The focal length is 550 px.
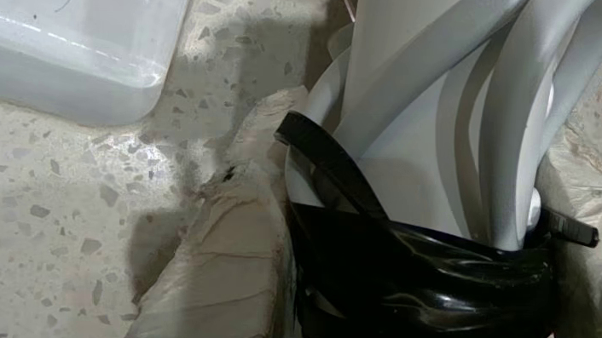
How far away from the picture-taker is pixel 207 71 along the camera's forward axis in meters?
0.151

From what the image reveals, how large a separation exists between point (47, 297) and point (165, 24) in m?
0.076

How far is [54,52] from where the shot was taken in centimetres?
14.6

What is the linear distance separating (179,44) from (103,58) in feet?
0.063

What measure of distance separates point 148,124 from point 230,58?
0.091 feet

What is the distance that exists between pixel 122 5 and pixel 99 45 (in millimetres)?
12

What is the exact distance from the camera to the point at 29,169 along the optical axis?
0.475 ft

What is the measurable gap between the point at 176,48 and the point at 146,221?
4.6 cm

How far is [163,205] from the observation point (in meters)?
0.152

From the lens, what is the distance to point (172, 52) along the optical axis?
0.489 feet

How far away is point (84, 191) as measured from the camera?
0.485ft

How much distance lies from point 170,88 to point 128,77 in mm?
11

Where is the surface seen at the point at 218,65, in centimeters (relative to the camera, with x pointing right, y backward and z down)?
(-2.2, -15.2, -2.8)

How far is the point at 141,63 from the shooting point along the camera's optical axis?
14.8 cm

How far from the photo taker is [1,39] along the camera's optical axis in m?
0.144

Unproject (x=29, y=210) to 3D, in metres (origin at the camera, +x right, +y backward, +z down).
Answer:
(-0.067, -0.146, 0.010)

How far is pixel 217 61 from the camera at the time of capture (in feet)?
0.496

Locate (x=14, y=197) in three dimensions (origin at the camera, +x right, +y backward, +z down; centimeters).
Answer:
(-7.0, -14.5, 0.7)
